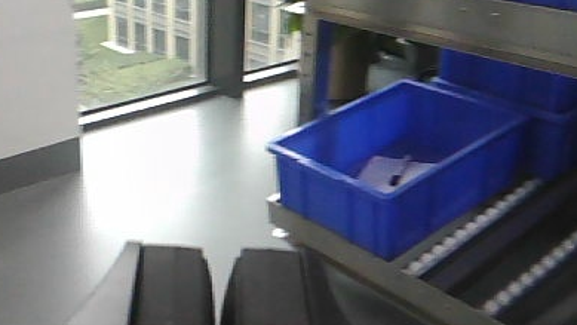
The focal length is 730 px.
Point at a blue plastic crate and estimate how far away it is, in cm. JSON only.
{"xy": [451, 183], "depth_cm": 155.9}
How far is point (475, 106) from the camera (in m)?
1.764
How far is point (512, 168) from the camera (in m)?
1.744
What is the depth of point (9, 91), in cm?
216.8
